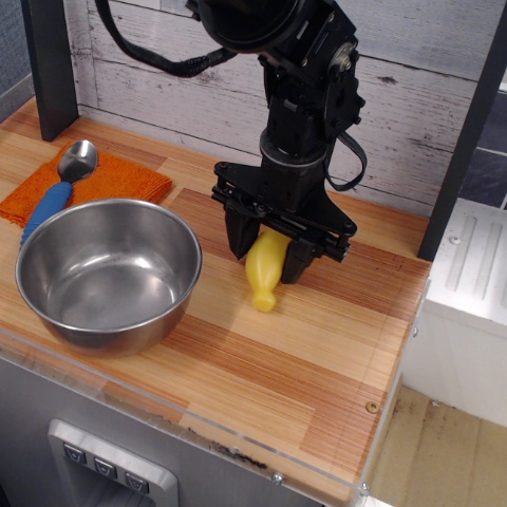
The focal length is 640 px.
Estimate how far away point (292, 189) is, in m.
0.39
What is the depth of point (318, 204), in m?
0.41
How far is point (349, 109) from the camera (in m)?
0.36
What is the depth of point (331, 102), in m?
0.33
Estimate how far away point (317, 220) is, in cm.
40.4
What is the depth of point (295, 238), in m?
0.42
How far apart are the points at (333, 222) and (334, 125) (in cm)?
7.1
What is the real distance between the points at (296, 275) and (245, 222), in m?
0.05
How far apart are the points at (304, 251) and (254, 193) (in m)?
0.05
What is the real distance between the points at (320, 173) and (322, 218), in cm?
3.0
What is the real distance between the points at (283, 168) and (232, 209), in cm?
6.8
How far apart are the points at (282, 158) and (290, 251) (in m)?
0.08
